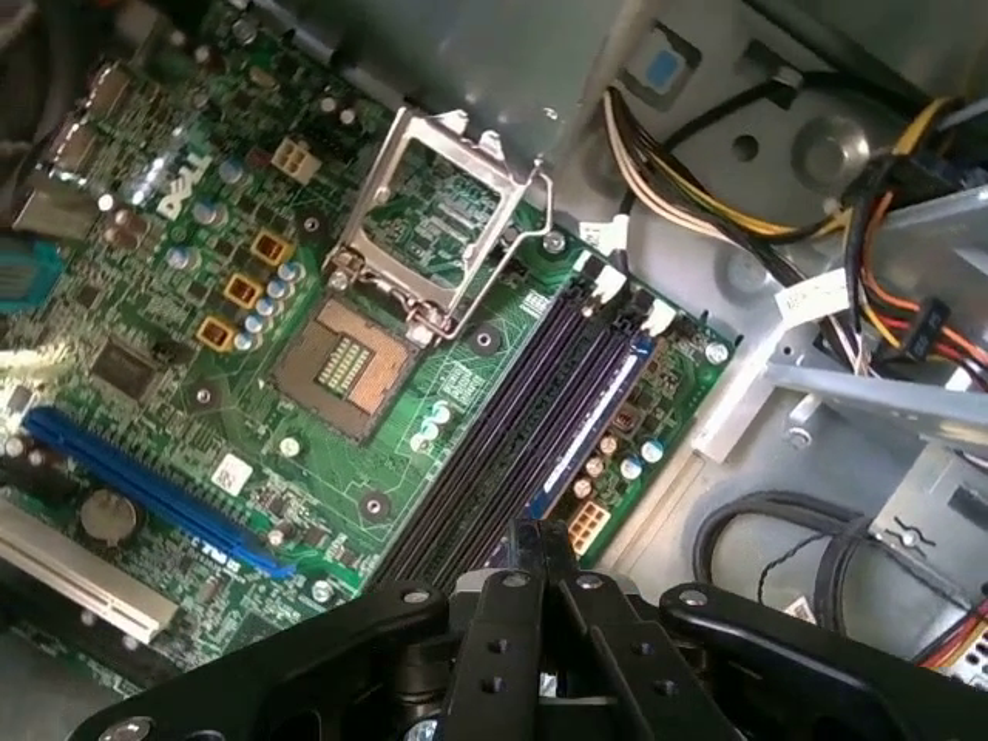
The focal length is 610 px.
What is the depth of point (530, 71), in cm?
13.7
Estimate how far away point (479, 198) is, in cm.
21.8
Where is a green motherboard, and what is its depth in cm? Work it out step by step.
Location: (190, 315)
Endpoints: (88, 548), (382, 106)
Span in pixels = sqrt((382 - 88)^2 + (548 - 106)^2) = 531 px
Real span: about 19.6 cm
Depth = focal length * real span / span in pixels = 610 * 19.6 / 531 = 22.5 cm
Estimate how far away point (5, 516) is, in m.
0.22
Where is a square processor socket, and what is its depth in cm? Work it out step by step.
Location: (345, 369)
Endpoints: (298, 337), (391, 398)
Span in pixels = sqrt((391 - 298)^2 + (398 - 337)^2) = 111 px
Real span: about 4.0 cm
Depth = focal length * real span / span in pixels = 610 * 4.0 / 111 = 22.0 cm
